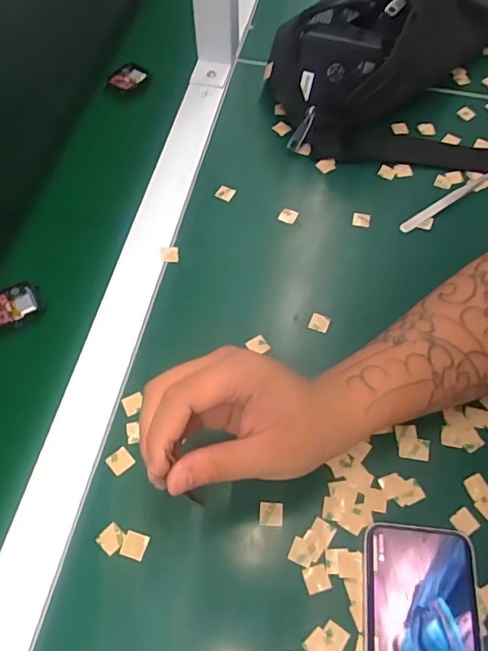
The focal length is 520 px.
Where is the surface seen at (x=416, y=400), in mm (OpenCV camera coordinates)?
(114, 49, 335)

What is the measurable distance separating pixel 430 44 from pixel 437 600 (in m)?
0.52

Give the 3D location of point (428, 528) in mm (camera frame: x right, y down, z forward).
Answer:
(124, 136, 335)

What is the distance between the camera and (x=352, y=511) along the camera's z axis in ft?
1.14

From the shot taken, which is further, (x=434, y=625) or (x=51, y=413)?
(x=51, y=413)

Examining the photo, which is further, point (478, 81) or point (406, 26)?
point (478, 81)

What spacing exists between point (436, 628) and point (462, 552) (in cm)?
5.1

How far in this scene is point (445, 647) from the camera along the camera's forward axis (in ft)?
0.98

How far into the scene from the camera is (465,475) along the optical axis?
36.1 cm

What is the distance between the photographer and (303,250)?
0.47 meters

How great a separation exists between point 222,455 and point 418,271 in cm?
28.4

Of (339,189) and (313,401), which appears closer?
(313,401)

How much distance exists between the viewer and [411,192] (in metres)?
0.51

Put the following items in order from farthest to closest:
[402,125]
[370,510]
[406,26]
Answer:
[402,125]
[406,26]
[370,510]

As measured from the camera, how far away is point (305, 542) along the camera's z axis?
335 mm

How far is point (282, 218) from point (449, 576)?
323 millimetres

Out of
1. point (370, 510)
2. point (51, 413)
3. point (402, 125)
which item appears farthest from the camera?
point (51, 413)

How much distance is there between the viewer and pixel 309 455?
0.30m

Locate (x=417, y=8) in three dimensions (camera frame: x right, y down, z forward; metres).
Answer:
(0.172, -0.314, 0.517)

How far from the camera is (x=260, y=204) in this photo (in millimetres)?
497

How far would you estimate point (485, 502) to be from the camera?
0.35m

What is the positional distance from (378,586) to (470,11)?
600mm

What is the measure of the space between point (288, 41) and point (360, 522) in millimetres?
457
